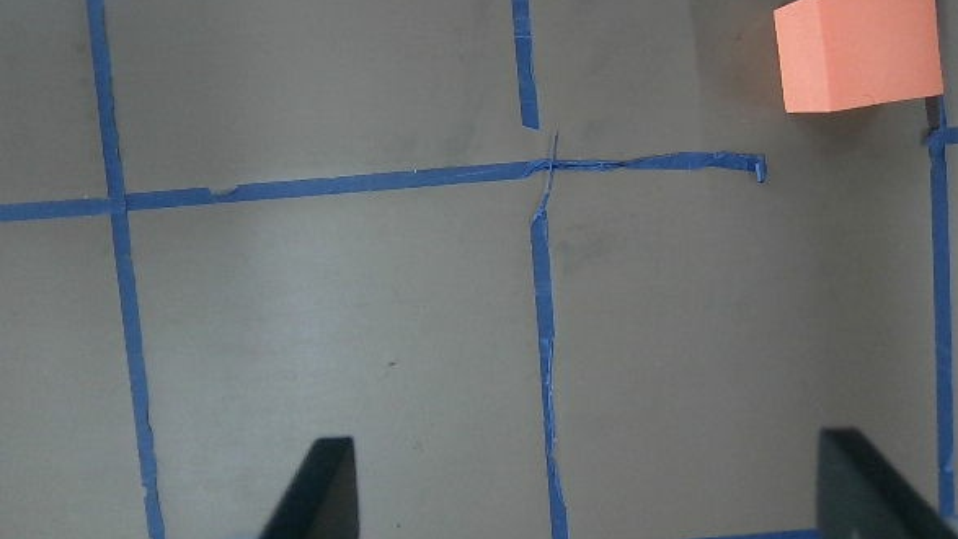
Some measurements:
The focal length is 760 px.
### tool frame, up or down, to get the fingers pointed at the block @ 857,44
up

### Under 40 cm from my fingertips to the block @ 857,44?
yes

